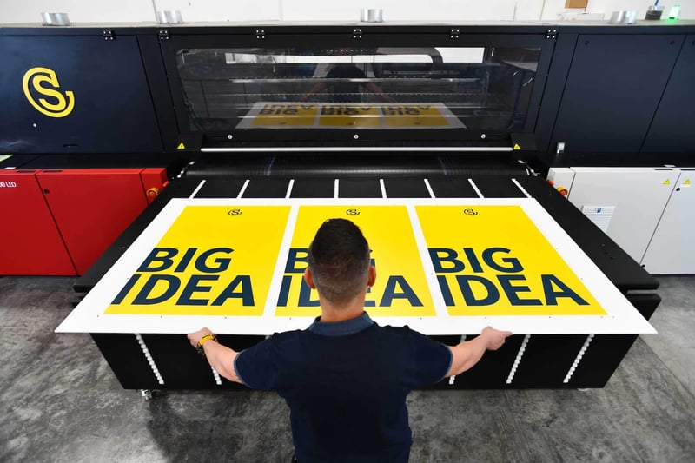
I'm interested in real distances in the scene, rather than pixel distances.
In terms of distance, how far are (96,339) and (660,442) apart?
8.07 ft

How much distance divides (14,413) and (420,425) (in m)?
1.99

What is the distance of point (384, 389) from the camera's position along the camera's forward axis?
82cm

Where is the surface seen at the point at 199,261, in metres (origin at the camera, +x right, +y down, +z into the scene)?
(-0.61, 0.12, 1.60)

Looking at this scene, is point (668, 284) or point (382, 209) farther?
point (668, 284)

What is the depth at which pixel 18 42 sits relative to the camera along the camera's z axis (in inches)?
85.3

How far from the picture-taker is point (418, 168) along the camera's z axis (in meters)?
2.34

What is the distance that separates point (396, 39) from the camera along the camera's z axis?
2.11 m

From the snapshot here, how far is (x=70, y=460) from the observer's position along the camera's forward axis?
1701 millimetres

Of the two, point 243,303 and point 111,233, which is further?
point 111,233

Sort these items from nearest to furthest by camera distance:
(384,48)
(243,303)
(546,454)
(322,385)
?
(322,385) < (243,303) < (546,454) < (384,48)

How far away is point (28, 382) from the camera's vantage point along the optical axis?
2.08m

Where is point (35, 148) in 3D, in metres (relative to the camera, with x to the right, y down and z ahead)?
(-2.01, -0.54, 2.48)

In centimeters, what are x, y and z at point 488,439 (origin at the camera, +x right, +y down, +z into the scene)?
(65, 96, 178)

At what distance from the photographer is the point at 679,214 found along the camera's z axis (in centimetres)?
251

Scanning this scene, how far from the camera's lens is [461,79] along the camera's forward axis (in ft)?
7.43

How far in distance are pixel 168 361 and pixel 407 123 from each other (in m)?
1.81

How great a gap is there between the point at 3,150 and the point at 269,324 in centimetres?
247

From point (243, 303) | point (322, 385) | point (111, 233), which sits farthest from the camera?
point (111, 233)

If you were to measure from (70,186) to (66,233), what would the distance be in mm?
380

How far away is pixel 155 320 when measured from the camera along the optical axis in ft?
4.34

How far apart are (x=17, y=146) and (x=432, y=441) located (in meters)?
3.01

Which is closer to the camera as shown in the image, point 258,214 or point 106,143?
point 258,214
